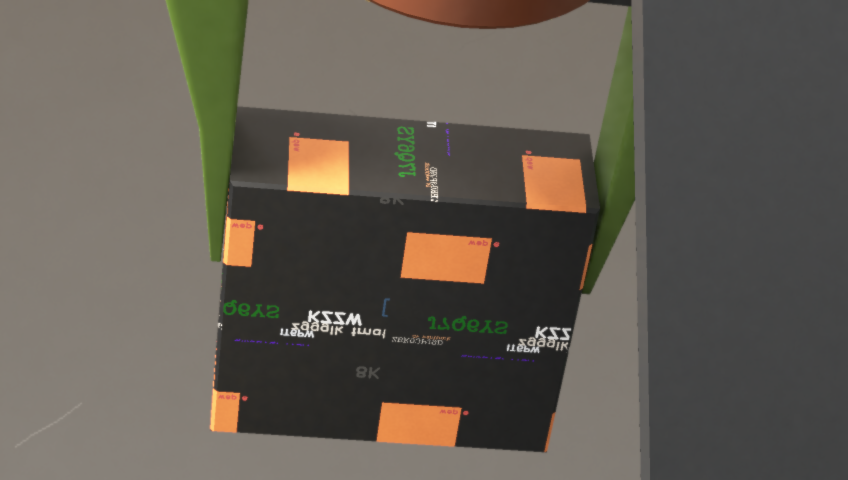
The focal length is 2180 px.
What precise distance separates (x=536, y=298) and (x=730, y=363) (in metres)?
0.14

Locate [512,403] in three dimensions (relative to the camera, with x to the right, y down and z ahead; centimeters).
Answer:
(2.0, 3.8, 50.5)

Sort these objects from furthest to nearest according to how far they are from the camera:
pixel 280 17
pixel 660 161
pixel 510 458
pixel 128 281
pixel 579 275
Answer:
pixel 280 17 → pixel 128 281 → pixel 510 458 → pixel 579 275 → pixel 660 161

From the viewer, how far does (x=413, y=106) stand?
91.2cm

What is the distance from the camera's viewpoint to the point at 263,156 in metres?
0.47

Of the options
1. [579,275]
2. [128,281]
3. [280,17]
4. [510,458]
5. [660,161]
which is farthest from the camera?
[280,17]

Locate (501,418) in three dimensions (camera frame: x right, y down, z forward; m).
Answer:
(0.018, 0.042, 0.508)

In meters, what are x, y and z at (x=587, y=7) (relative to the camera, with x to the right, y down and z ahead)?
(0.072, -0.102, 0.957)

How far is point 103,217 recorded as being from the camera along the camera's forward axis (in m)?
0.87

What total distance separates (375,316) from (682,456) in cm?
14.1

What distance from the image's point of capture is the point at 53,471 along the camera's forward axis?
2.520 ft

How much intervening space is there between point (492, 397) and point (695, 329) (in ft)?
0.55

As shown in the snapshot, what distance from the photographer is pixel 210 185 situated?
0.47m

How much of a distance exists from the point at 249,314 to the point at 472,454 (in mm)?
285

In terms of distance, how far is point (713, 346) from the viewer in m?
0.34

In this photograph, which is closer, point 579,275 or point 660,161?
point 660,161

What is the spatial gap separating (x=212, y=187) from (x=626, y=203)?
8.9cm

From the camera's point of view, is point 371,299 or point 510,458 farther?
point 510,458

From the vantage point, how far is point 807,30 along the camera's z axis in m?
0.30

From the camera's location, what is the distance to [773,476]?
0.36 m

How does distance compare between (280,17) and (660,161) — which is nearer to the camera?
(660,161)

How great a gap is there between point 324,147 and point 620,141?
0.211 ft

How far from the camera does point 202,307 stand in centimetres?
82.7
